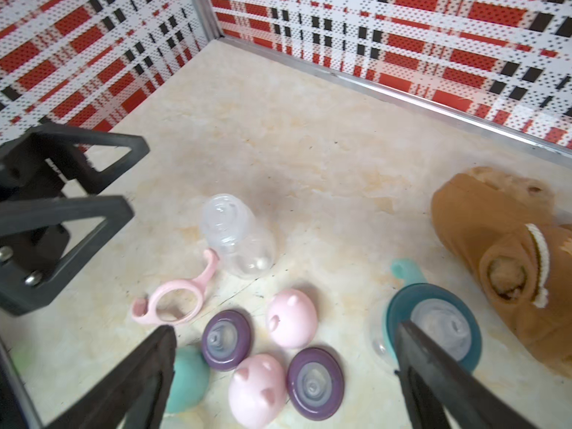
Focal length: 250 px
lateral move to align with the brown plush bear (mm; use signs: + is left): -253
